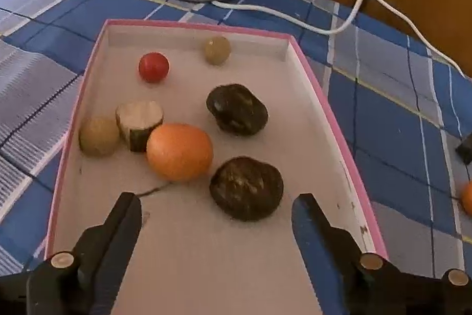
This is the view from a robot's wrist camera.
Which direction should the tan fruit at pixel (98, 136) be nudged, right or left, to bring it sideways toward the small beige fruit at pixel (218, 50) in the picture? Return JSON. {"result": "right"}
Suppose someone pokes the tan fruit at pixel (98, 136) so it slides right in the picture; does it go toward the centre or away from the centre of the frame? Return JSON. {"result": "toward the centre"}
